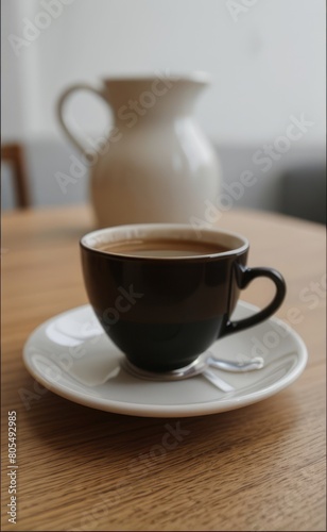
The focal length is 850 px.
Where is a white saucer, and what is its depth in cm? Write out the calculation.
Location: (119, 392)
Edges: (26, 366), (302, 370)
Apparent size = sqrt((302 - 26)^2 + (370 - 366)^2) = 276 px
Actual size: about 15.0 cm
Depth = focal length * actual size / apparent size = 850 * 15.0 / 276 = 46.2 cm
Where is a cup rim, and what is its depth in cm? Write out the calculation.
Location: (156, 230)
Edges: (82, 238), (247, 243)
Apparent size = sqrt((247 - 82)^2 + (243 - 238)^2) = 165 px
Actual size: about 9.6 cm
Depth = focal length * actual size / apparent size = 850 * 9.6 / 165 = 49.5 cm
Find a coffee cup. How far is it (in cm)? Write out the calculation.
Location: (169, 289)
Edges: (86, 283), (284, 296)
Apparent size = sqrt((284 - 86)^2 + (296 - 283)^2) = 198 px
Actual size: about 10.5 cm
Depth = focal length * actual size / apparent size = 850 * 10.5 / 198 = 45.1 cm
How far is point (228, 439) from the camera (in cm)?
41.7
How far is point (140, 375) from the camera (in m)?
0.460
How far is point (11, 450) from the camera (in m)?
0.406
